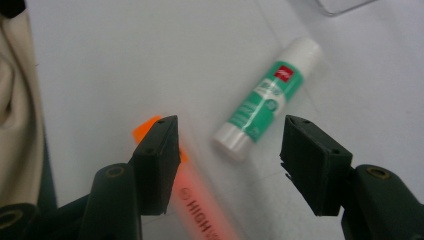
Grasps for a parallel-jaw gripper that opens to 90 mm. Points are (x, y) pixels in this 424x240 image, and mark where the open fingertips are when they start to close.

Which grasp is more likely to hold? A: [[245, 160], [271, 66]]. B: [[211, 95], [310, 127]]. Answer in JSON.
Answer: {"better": "B", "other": "too_narrow"}

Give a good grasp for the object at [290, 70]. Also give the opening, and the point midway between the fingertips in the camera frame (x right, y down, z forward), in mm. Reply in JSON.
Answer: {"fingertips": [[241, 84], [293, 121]], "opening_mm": 46, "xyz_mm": [41, -13, 159]}

